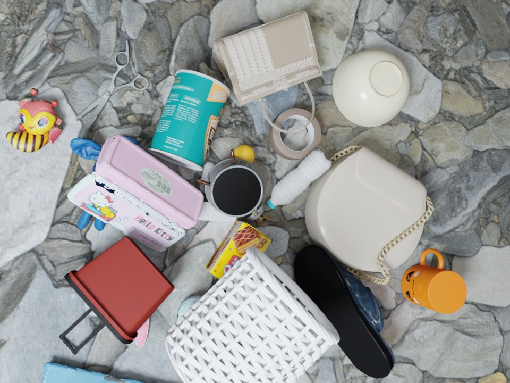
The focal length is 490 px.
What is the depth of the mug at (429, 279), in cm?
91.7
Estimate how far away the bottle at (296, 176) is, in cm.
89.0
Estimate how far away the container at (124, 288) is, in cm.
78.9
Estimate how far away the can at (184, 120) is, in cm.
83.8
